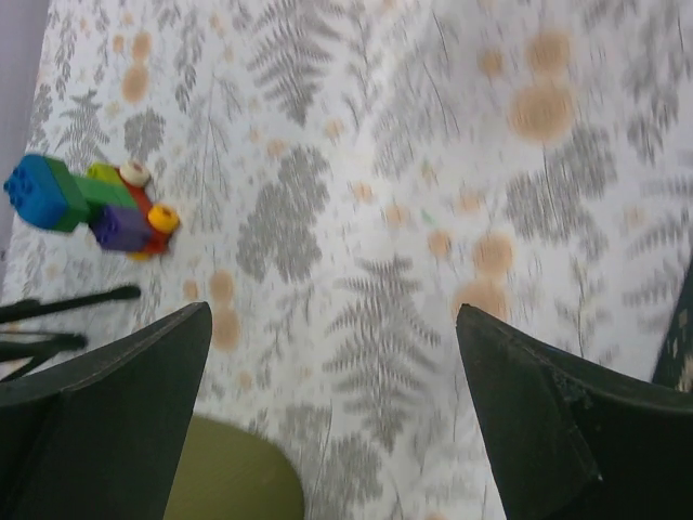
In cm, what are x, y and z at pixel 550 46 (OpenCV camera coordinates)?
(15.0, -15.3, 29.6)

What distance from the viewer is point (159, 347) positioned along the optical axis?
0.108 m

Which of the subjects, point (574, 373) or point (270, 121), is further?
point (270, 121)

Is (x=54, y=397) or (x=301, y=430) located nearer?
(x=54, y=397)

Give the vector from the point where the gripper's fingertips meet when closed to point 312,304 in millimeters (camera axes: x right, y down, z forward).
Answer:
(-21, 18, 222)

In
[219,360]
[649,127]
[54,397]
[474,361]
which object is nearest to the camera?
[54,397]

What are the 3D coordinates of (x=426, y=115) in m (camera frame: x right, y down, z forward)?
(0.069, -0.116, 0.332)

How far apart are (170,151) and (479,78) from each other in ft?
1.009

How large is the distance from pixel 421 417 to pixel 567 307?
136 millimetres

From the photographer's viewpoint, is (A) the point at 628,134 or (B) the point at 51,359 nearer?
(A) the point at 628,134

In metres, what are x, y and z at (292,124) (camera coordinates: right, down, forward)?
(-0.040, -0.125, 0.381)

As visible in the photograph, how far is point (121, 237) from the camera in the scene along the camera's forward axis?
38.5 cm

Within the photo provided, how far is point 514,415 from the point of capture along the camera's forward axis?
0.338 ft

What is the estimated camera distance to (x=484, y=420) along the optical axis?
0.408 ft

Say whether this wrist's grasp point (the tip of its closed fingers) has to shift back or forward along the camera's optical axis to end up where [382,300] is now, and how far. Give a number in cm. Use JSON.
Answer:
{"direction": "forward", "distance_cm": 19.6}

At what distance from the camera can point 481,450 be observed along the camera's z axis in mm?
314

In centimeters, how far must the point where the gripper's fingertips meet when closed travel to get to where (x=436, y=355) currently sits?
20.1

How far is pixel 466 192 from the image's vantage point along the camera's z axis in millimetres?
319

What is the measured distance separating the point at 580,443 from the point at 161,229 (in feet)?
1.353

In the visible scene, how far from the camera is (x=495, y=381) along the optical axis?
115mm

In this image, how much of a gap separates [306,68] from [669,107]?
0.272 m

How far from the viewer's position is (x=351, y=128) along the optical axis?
0.357 m

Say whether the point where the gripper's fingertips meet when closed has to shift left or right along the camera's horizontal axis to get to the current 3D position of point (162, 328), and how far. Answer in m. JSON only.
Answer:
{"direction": "left", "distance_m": 0.046}

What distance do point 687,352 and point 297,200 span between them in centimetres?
30.3

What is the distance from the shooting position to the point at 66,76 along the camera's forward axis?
51.1cm

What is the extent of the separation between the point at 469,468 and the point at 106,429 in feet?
0.984

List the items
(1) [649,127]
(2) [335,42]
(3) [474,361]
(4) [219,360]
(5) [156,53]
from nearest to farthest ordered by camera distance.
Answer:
(3) [474,361]
(1) [649,127]
(2) [335,42]
(4) [219,360]
(5) [156,53]
